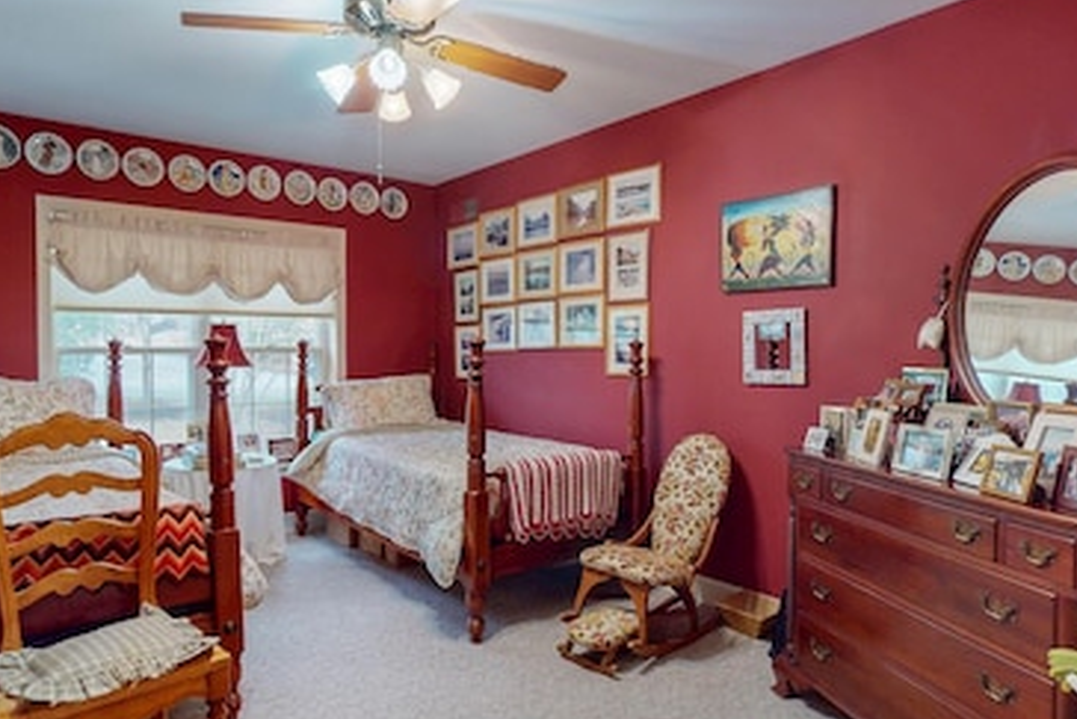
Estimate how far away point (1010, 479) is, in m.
1.842
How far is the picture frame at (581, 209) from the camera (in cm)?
435.5
